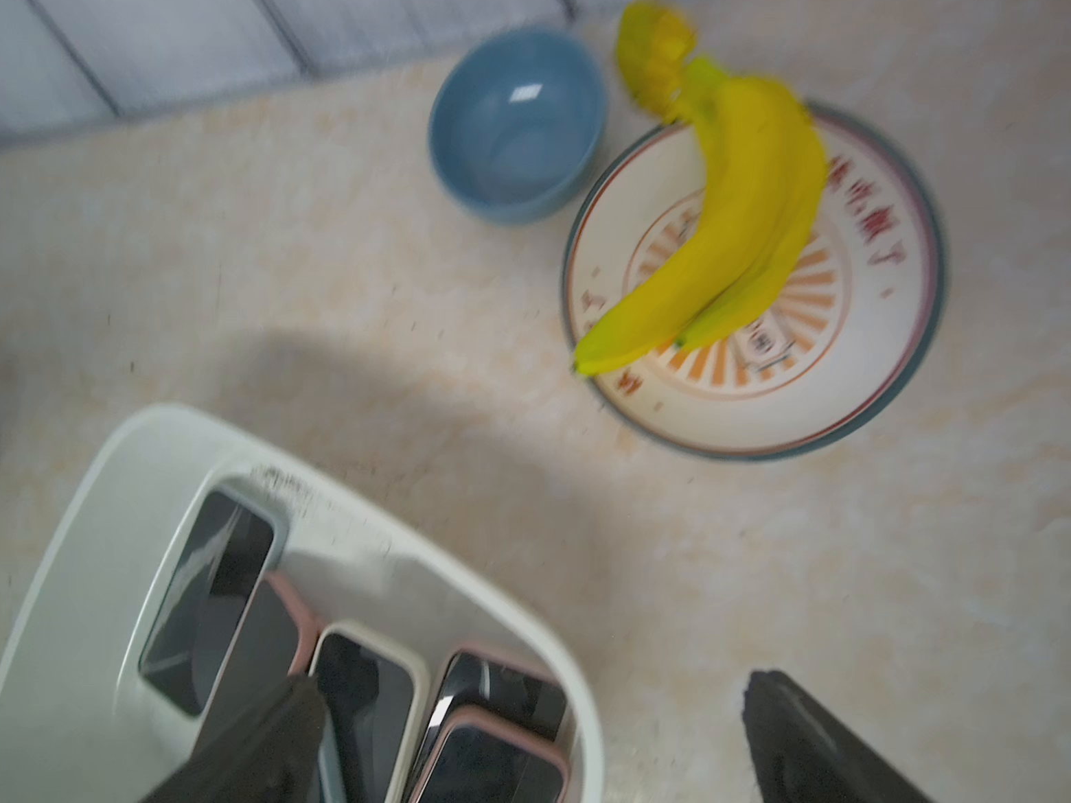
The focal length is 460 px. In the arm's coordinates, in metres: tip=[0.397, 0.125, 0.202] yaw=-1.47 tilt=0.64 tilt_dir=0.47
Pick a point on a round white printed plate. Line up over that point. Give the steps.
Round white printed plate: at (780, 389)
Going straight down, the gripper lands at: (621, 544)
Error right in the picture ≈ 0.090 m
Error up in the picture ≈ 0.083 m
Picture right, in the arm's axes = (cos(yaw), sin(yaw)) = (cos(-1.47), sin(-1.47)) = (0.101, -0.995)
Picture up, in the arm's axes = (-sin(yaw), cos(yaw)) = (0.995, 0.101)
Move = error right * picture right + error up * picture up = 0.090 * (0.101, -0.995) + 0.083 * (0.995, 0.101) = (0.092, -0.081) m
New position = tip + move = (0.397, 0.125) + (0.092, -0.081) = (0.489, 0.044) m
Distance to move = sqrt(0.092^2 + (-0.081)^2) = 0.123 m
Lined up before moving (within 0.02 m)? 0.123 >= 0.02, so no
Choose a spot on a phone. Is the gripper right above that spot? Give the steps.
Phone: at (491, 764)
Going straight down, the gripper lands at: (621, 544)
Error right in the picture ≈ -0.067 m
Error up in the picture ≈ -0.107 m
Picture right, in the arm's axes = (cos(yaw), sin(yaw)) = (cos(-1.47), sin(-1.47)) = (0.101, -0.995)
Picture up, in the arm's axes = (-sin(yaw), cos(yaw)) = (0.995, 0.101)
Move = error right * picture right + error up * picture up = -0.067 * (0.101, -0.995) + (-0.107) * (0.995, 0.101) = (-0.113, 0.056) m
New position = tip + move = (0.397, 0.125) + (-0.113, 0.056) = (0.284, 0.181) m
Distance to move = sqrt((-0.113)^2 + 0.056^2) = 0.126 m
Lined up (within 0.02 m)? 0.126 >= 0.02, so no
